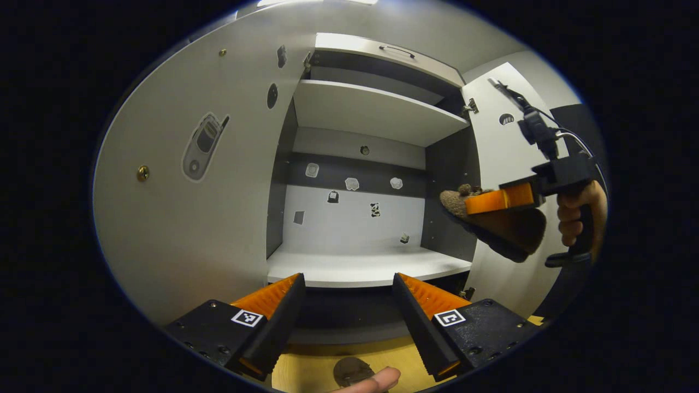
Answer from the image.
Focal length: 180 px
Question: Guess how far the shoe cabinet located at 349,267 is from the lens. Report lengths in cm. Roughly is fine. Return JSON.
Answer: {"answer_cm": 35}

Question: Would point 314,78 be farther from the viewpoint than point 217,281? Return JSON.
Answer: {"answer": true}

Question: Which is farther out, point 269,115 or point 287,309? Return JSON.
Answer: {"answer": "point 269,115"}

Question: From the camera's point of view, is point 377,303 more than 70 centimeters away? Return JSON.
Answer: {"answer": false}

Question: the depth at point 390,255 in cm? Roughly is fine. Return JSON.
Answer: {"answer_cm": 46}

Question: How much is the distance from point 314,78 to point 287,309 in cm? Roughly is fine. Return JSON.
Answer: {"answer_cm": 63}

